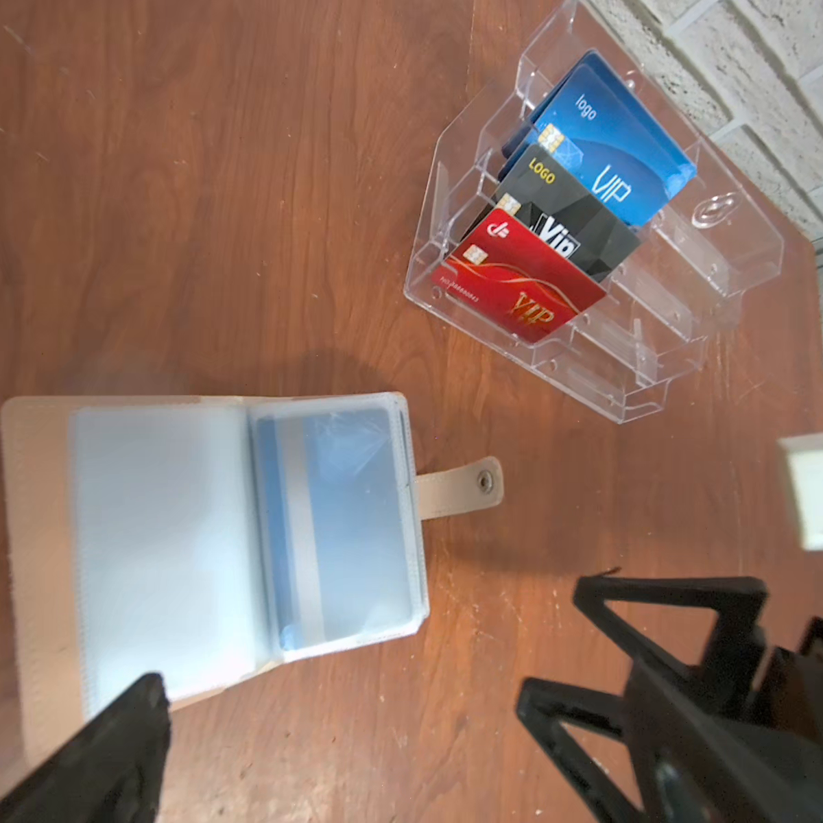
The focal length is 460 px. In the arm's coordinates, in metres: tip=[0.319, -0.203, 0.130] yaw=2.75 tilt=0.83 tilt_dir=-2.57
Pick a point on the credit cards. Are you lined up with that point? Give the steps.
Credit cards: pixel (341, 528)
Spot straight below the gripper: (255, 602)
Offset right in the picture ≈ 0.032 m
Offset up in the picture ≈ 0.027 m
Picture right, in the arm's axes = (cos(yaw), sin(yaw)) = (cos(2.75), sin(2.75)) = (-0.924, 0.382)
Picture up, in the arm's axes = (-sin(yaw), cos(yaw)) = (-0.382, -0.924)
Move = offset right × picture right + offset up × picture up = 0.032 × (-0.924, 0.382) + 0.027 × (-0.382, -0.924) = (-0.040, -0.013) m
Target = tip + move = (0.319, -0.203) + (-0.040, -0.013) = (0.279, -0.216) m
Length of the move = √((-0.040)² + (-0.013)²) = 0.042 m
Lined up (within 0.02 m)? 0.042 ≥ 0.02, so no
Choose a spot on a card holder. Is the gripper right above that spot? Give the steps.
Card holder: pixel (49, 542)
Spot straight below the gripper: (255, 602)
Offset right in the picture ≈ -0.070 m
Offset up in the picture ≈ 0.024 m
Picture right, in the arm's axes = (cos(yaw), sin(yaw)) = (cos(2.75), sin(2.75)) = (-0.924, 0.382)
Picture up, in the arm's axes = (-sin(yaw), cos(yaw)) = (-0.382, -0.924)
Move = offset right × picture right + offset up × picture up = -0.070 × (-0.924, 0.382) + 0.024 × (-0.382, -0.924) = (0.056, -0.049) m
Target = tip + move = (0.319, -0.203) + (0.056, -0.049) = (0.375, -0.252) m
Length of the move = √(0.056² + (-0.049)²) = 0.074 m
Lined up (within 0.02 m)? 0.074 ≥ 0.02, so no
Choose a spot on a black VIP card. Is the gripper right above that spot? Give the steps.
Black VIP card: pixel (578, 227)
Spot straight below the gripper: (255, 602)
Offset right in the picture ≈ 0.145 m
Offset up in the picture ≈ 0.171 m
Picture right, in the arm's axes = (cos(yaw), sin(yaw)) = (cos(2.75), sin(2.75)) = (-0.924, 0.382)
Picture up, in the arm's axes = (-sin(yaw), cos(yaw)) = (-0.382, -0.924)
Move = offset right × picture right + offset up × picture up = 0.145 × (-0.924, 0.382) + 0.171 × (-0.382, -0.924) = (-0.199, -0.103) m
Target = tip + move = (0.319, -0.203) + (-0.199, -0.103) = (0.120, -0.306) m
Length of the move = √((-0.199)² + (-0.103)²) = 0.224 m
Lined up (within 0.02 m)? 0.224 ≥ 0.02, so no
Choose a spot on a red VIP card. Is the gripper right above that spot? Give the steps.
Red VIP card: pixel (519, 286)
Spot straight below the gripper: (255, 602)
Offset right in the picture ≈ 0.135 m
Offset up in the picture ≈ 0.152 m
Picture right, in the arm's axes = (cos(yaw), sin(yaw)) = (cos(2.75), sin(2.75)) = (-0.924, 0.382)
Picture up, in the arm's axes = (-sin(yaw), cos(yaw)) = (-0.382, -0.924)
Move = offset right × picture right + offset up × picture up = 0.135 × (-0.924, 0.382) + 0.152 × (-0.382, -0.924) = (-0.183, -0.089) m
Target = tip + move = (0.319, -0.203) + (-0.183, -0.089) = (0.136, -0.292) m
Length of the move = √((-0.183)² + (-0.089)²) = 0.203 m
Lined up (within 0.02 m)? 0.203 ≥ 0.02, so no
